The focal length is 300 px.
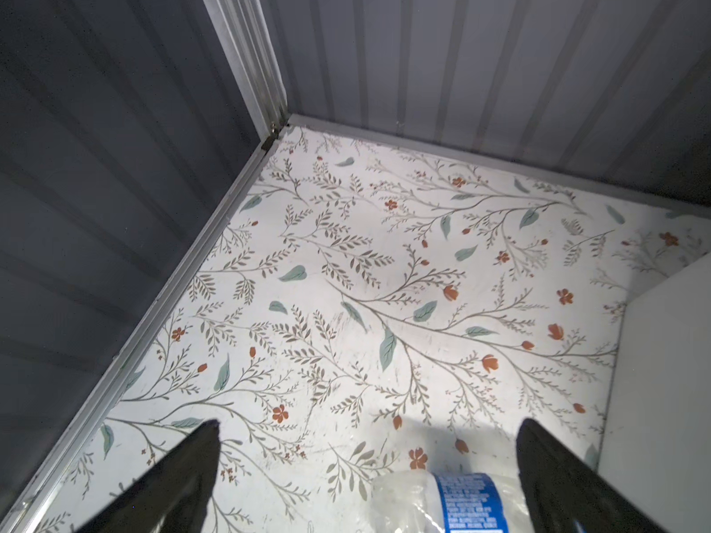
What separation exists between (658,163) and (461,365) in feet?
1.102

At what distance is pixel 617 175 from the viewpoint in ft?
1.221

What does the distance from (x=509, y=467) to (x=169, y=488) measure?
0.266 m

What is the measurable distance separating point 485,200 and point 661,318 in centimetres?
19.5

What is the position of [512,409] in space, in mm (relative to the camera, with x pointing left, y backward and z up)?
(-140, -262, -120)

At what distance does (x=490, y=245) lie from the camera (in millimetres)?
336

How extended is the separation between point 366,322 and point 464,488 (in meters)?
0.152

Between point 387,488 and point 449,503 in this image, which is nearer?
point 449,503

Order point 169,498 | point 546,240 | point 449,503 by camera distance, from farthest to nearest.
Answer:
point 546,240 > point 449,503 > point 169,498

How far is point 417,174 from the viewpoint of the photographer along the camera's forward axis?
0.390 m

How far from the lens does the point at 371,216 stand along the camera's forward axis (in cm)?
36.7

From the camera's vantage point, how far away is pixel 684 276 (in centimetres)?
22.6

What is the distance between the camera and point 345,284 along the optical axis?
33.0 centimetres

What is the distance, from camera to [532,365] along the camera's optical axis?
0.276 m

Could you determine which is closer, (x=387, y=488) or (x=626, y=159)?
(x=387, y=488)

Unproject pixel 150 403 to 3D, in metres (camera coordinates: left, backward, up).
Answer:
(0.193, -0.292, -0.121)

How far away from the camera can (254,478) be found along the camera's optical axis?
0.843ft

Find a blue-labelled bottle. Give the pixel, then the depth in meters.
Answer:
(447,503), 0.200 meters
